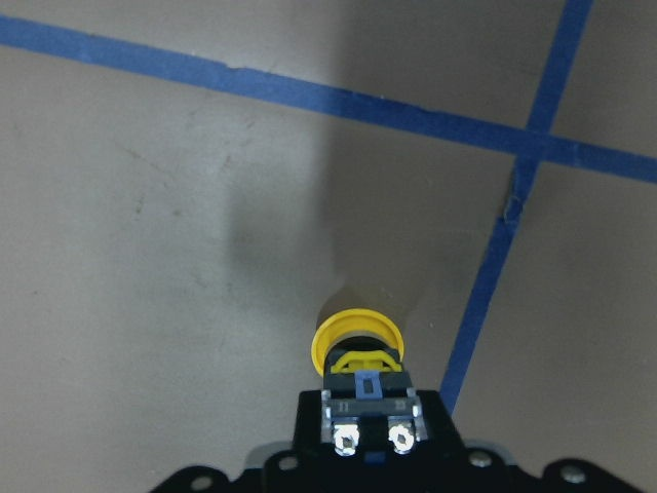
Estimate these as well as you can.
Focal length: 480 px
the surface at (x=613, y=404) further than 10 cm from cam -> yes
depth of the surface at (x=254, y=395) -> 21.6 cm
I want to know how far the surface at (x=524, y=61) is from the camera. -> 17.6 cm
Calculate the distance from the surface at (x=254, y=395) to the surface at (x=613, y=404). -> 17.4 cm
